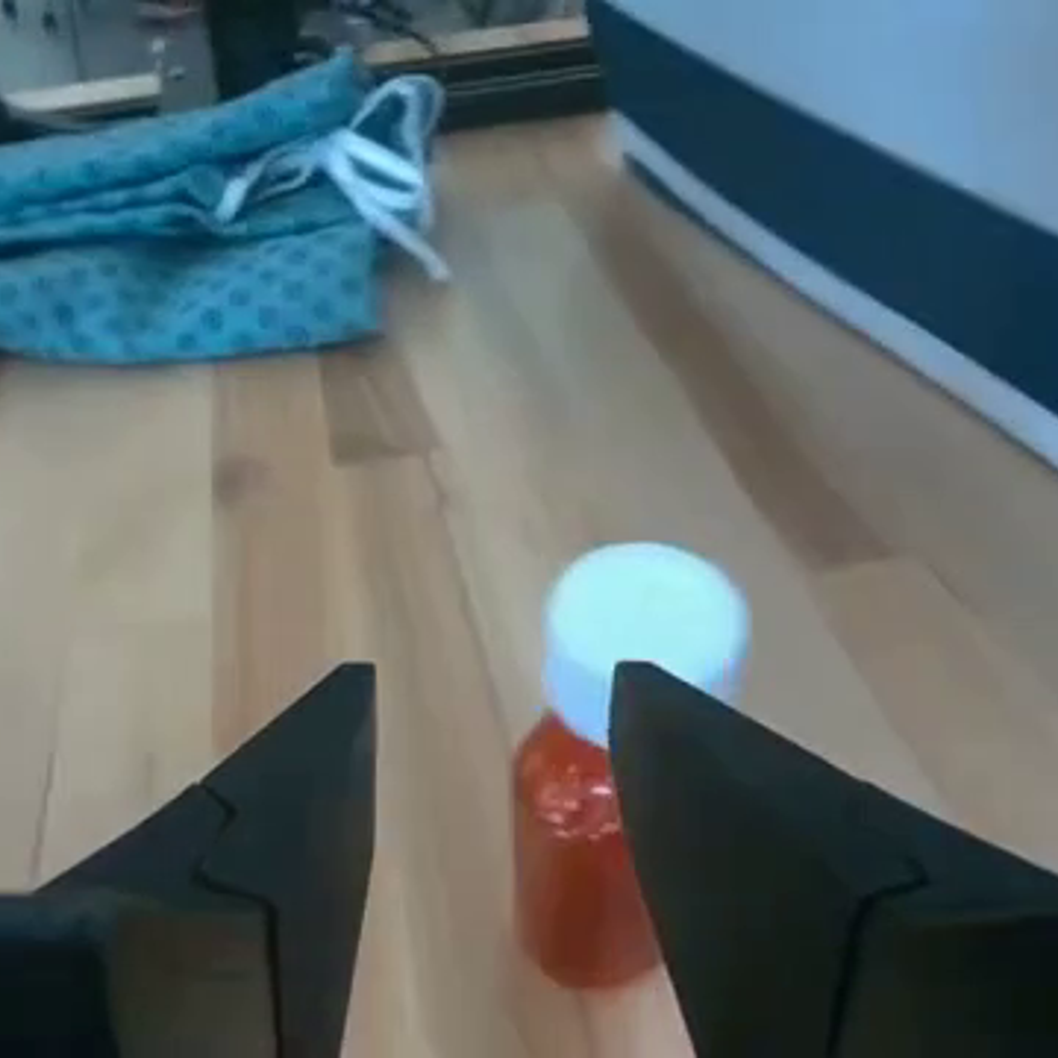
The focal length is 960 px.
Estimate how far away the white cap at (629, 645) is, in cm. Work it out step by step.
Actual size: about 2.8 cm
Endpoints: (548, 645), (745, 645)
Size in the image = 745 - 548 = 197 px
Depth = focal length * actual size / size in the image = 960 * 2.8 / 197 = 13.6 cm
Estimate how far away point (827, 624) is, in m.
0.263
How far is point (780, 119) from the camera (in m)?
0.333
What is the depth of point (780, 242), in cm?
37.9
